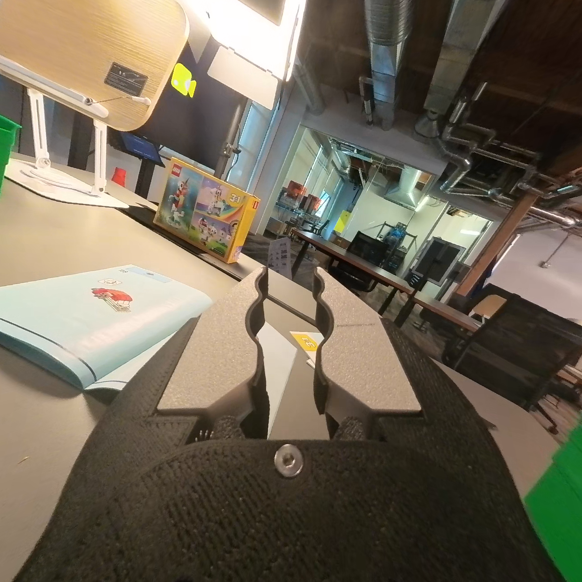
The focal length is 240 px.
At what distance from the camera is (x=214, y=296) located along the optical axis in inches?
13.62

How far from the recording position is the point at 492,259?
4.244m

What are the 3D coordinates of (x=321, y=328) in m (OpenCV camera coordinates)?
(0.014, 0.016, 0.108)

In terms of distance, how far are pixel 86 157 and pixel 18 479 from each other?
184.6 cm

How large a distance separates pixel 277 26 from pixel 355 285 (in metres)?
2.620

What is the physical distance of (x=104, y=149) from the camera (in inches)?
18.75

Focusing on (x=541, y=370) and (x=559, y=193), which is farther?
(x=559, y=193)

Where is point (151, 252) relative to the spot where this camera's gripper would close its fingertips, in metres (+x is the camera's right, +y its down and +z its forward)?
(-0.221, -0.047, 0.235)

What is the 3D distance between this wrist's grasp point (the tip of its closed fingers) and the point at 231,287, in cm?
26.6

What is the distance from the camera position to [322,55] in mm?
3800

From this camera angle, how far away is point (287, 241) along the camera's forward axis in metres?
2.478

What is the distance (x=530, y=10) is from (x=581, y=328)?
310.7 centimetres

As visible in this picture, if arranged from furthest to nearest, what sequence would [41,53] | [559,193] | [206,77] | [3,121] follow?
[559,193] > [206,77] > [41,53] > [3,121]

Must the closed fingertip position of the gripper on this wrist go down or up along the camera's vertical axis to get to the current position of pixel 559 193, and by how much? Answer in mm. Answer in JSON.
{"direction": "up", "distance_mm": 1333}

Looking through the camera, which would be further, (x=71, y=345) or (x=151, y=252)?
(x=151, y=252)

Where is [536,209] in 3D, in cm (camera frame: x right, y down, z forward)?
(399.5, -133.3, 397.1)

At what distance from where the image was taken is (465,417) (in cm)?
6.2

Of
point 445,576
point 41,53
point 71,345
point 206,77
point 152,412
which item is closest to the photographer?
point 445,576

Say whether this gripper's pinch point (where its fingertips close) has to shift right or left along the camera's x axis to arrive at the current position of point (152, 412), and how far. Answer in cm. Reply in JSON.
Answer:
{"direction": "left", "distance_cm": 3.5}

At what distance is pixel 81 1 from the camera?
0.424m

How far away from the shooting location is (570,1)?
212.8 cm

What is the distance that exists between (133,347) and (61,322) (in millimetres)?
53

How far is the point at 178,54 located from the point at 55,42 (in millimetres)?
218

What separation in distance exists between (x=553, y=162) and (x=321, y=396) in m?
5.336

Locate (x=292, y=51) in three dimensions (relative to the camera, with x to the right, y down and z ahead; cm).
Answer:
(0.4, -52.6, 53.7)

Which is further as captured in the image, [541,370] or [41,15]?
[541,370]

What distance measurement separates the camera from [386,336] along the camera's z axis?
0.086 meters
